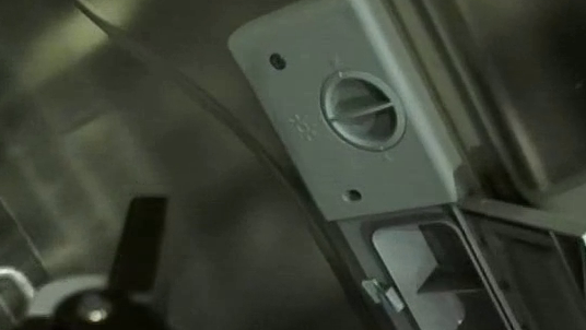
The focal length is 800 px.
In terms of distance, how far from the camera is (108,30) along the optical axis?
0.427 meters

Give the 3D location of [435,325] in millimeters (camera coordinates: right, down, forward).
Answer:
(68, 77, 391)

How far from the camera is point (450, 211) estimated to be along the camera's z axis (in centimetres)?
34.1

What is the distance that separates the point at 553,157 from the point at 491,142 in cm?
2.3

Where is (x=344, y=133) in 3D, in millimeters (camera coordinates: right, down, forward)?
(22, -14, 347)

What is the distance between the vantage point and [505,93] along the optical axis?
296 millimetres

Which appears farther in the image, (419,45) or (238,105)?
(238,105)

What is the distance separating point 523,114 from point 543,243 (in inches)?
1.87

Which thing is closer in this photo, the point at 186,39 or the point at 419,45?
the point at 419,45

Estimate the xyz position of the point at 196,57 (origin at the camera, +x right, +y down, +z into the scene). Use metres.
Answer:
(-0.048, -0.054, 0.394)

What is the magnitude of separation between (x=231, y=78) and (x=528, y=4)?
0.160 m

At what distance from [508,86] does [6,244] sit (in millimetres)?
503

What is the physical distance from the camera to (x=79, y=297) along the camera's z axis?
114mm

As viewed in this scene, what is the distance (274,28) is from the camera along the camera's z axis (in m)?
0.339

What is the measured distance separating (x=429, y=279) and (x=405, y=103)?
10.1 centimetres

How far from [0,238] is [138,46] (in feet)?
1.064

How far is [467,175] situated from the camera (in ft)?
1.077

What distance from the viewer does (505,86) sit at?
0.295 meters

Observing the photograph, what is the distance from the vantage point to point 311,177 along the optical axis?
0.373 metres

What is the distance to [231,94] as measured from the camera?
0.399 metres

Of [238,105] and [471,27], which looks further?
[238,105]
